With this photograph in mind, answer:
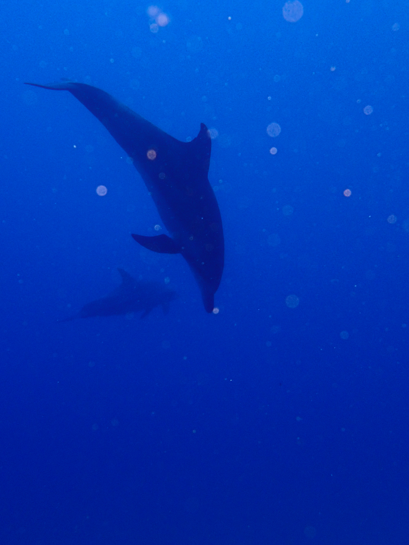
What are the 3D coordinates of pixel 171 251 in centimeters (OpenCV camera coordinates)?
(-43, -27, 442)

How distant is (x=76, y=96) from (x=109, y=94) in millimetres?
408

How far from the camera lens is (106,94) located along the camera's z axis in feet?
14.1

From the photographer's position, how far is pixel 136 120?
13.9ft

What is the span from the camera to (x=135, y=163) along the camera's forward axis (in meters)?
4.61

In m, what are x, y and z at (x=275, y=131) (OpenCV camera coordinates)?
(3.91, -7.80, 19.06)

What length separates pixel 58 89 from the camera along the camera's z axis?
4.29 metres

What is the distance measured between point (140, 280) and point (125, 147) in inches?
271

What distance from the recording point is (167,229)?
4746mm

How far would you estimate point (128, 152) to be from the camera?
449 cm

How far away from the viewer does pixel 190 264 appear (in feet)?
15.1

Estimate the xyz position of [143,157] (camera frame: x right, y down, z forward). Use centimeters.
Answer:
(-76, -145, 432)

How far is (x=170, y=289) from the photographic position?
11.4m

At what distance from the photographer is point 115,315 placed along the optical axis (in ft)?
33.4
